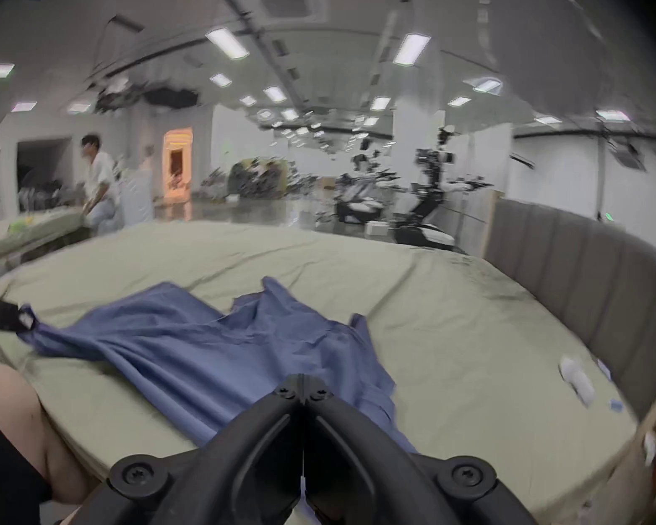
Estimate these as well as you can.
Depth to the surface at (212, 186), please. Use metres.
6.217 metres
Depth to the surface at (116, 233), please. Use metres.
0.868 metres
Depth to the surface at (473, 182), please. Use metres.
2.214 metres
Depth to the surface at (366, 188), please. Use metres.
4.224 metres
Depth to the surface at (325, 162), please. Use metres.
7.631 metres
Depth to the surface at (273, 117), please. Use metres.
7.227 metres
